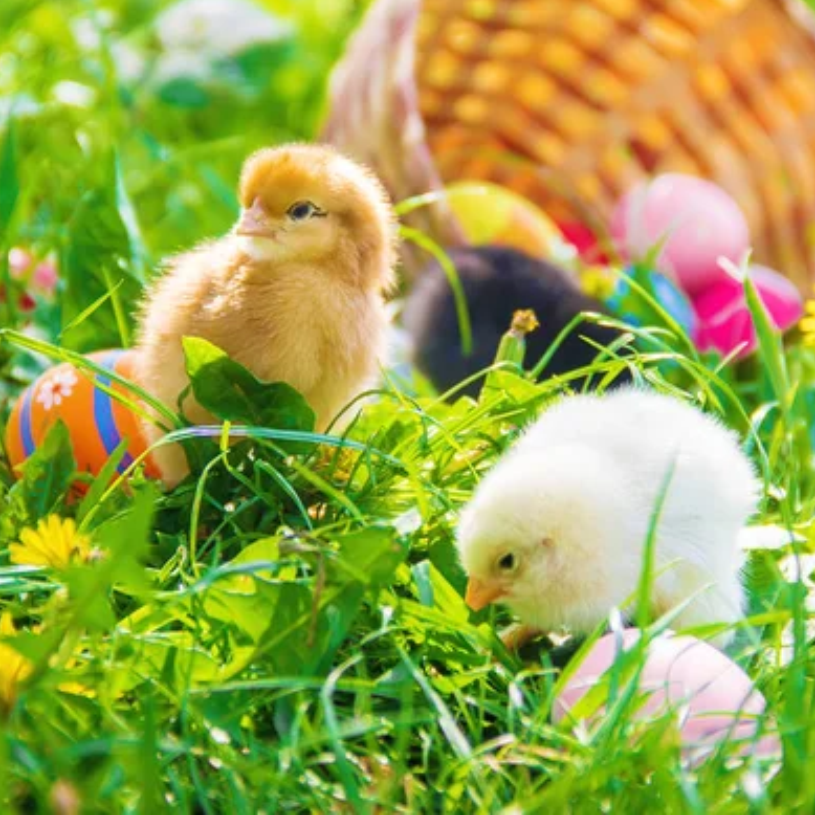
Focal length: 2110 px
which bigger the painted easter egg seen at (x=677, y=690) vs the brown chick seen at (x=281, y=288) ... brown chick
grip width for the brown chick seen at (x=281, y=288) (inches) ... 2
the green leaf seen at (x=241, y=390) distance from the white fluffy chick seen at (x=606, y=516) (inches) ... 4
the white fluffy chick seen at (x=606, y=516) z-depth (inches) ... 21
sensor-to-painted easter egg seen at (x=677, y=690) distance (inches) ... 21
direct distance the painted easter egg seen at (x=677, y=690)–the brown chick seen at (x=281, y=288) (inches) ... 6
